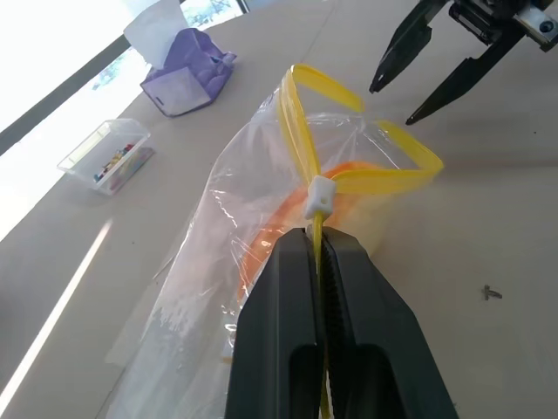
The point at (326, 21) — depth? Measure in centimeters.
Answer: 48 cm
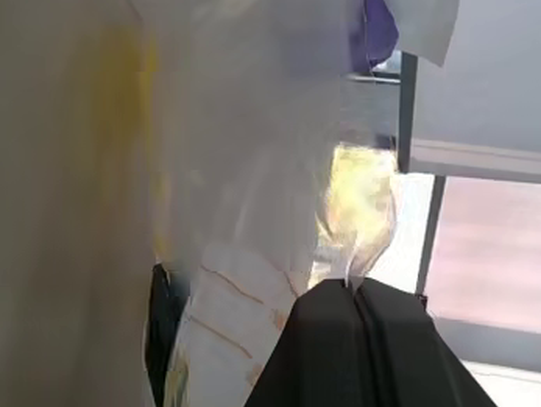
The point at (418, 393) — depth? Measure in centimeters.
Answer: 6 cm
